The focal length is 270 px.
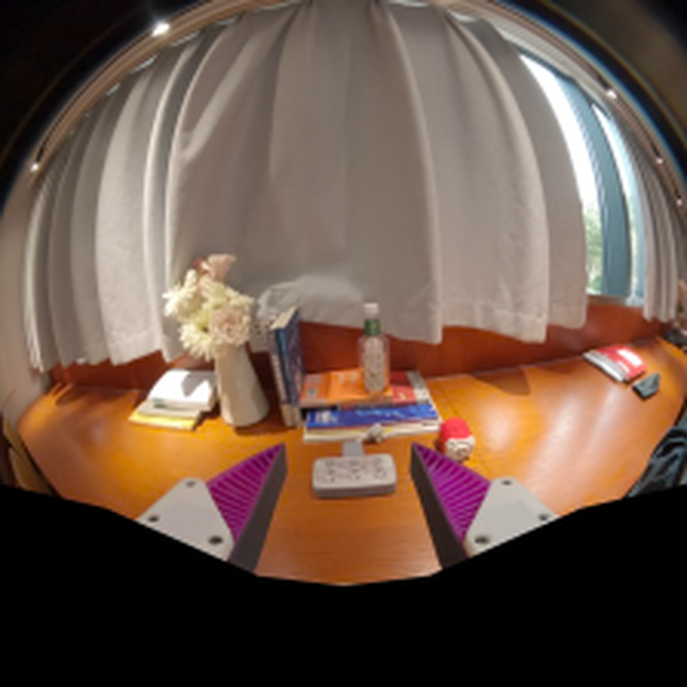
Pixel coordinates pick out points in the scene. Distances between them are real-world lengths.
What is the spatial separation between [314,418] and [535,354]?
0.731 meters

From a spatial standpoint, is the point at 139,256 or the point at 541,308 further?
the point at 139,256

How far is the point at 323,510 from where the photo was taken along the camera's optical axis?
0.376 metres

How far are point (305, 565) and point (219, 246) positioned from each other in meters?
0.697

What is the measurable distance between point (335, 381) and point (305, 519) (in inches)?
14.57

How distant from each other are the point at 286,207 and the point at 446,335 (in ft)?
1.777

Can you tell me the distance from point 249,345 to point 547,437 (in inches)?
30.18

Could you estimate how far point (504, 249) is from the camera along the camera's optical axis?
0.539 m

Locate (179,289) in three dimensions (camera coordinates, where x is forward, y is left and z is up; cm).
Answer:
(50.4, 36.4, 11.7)

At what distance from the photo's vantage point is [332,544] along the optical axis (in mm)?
311

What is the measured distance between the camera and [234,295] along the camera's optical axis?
544mm

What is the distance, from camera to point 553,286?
569 mm

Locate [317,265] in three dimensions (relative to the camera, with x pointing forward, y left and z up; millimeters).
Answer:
(671, 69, 200)

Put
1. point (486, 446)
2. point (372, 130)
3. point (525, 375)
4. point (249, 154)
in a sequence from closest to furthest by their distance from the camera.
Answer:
point (486, 446), point (372, 130), point (249, 154), point (525, 375)

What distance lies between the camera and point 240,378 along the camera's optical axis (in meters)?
0.592

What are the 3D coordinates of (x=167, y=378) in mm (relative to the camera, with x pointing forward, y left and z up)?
(697, 551, -112)

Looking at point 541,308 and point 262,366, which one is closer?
point 541,308

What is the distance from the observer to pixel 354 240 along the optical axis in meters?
0.638

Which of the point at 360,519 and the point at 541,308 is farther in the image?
the point at 541,308

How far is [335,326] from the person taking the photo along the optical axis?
0.698 m

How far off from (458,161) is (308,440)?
0.780 metres

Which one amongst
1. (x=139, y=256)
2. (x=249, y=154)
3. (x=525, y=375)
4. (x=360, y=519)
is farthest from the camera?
(x=525, y=375)

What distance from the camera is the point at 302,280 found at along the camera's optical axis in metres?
0.676
